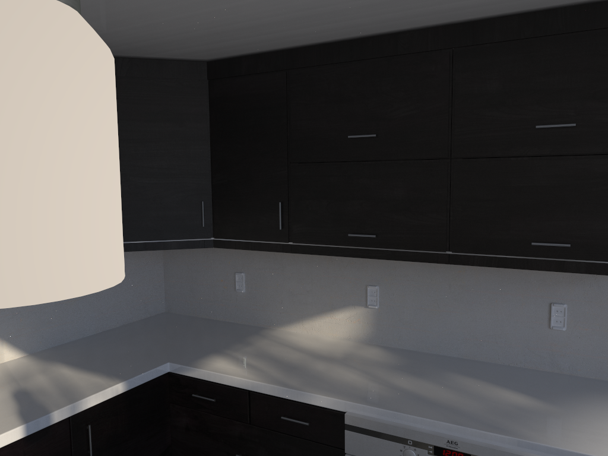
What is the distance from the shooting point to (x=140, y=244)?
100.0 inches

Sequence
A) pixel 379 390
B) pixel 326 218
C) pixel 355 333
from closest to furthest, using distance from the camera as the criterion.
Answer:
1. pixel 379 390
2. pixel 326 218
3. pixel 355 333

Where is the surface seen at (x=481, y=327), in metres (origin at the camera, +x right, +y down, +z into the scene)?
(0.79, 0.41, 2.35)

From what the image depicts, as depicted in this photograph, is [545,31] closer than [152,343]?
Yes

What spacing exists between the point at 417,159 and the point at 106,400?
1.57 meters

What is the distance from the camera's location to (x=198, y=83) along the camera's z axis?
8.31 feet

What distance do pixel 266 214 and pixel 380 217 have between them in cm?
56

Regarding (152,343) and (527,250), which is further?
(152,343)

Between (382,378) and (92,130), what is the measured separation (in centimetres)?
208

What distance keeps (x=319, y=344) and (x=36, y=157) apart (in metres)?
2.50

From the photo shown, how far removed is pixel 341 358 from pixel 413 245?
0.66m

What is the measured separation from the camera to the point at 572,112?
1793 millimetres

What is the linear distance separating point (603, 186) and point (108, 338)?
237cm

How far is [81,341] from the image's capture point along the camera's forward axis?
107 inches

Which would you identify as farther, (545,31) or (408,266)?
(408,266)

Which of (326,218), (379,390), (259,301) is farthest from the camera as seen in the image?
(259,301)

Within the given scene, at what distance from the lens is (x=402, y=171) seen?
2108 mm

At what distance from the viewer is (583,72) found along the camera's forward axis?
1764 millimetres

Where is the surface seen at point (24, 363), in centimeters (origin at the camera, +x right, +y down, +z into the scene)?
(-127, 58, 240)

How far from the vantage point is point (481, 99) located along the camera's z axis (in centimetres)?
193

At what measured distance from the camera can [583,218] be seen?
1808 millimetres

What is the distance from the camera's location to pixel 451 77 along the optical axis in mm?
1982

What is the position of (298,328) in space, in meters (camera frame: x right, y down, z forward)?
(-0.03, 0.50, 2.82)
